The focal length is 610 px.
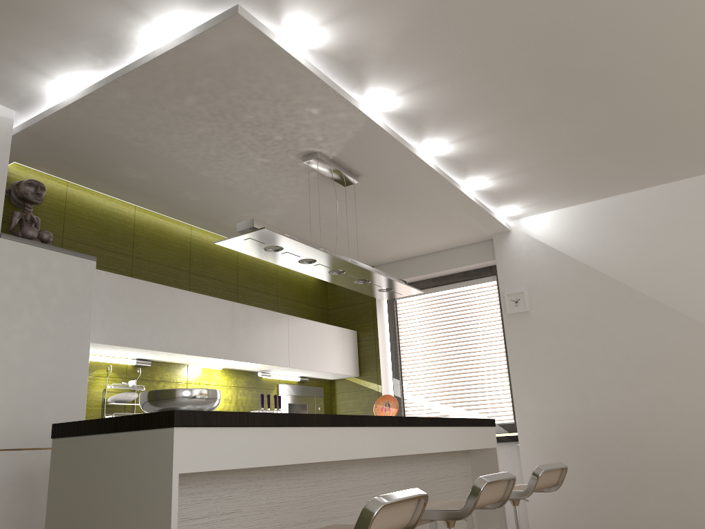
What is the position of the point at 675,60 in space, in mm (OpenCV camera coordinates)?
(1611, -1019, 3049)

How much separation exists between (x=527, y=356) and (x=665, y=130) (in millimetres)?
1969

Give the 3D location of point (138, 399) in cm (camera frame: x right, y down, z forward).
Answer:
(-141, 89, 401)

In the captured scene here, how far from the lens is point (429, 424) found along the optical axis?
3461mm

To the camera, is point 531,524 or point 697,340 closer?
point 697,340

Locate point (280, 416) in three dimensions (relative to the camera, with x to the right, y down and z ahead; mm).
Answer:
(-281, 593, 2386)

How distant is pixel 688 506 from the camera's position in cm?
405

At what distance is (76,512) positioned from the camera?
2.11 meters

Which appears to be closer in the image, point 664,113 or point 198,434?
point 198,434

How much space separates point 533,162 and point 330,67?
1768mm

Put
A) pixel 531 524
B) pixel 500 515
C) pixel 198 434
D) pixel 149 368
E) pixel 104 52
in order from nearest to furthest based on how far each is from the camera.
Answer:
pixel 198 434 < pixel 104 52 < pixel 500 515 < pixel 149 368 < pixel 531 524

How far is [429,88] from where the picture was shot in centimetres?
317

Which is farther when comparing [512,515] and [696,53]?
[512,515]

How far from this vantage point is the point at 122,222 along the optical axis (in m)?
4.19

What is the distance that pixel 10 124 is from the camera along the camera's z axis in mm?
3130

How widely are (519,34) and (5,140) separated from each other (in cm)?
257

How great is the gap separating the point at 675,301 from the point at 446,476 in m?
2.06

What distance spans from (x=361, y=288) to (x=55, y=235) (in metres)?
1.92

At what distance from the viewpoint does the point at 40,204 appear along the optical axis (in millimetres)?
3698

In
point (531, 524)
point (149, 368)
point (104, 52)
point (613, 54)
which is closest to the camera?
point (104, 52)

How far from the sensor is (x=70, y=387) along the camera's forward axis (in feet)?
10.2

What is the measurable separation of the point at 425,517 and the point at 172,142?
7.66ft

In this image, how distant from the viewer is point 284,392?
17.3ft
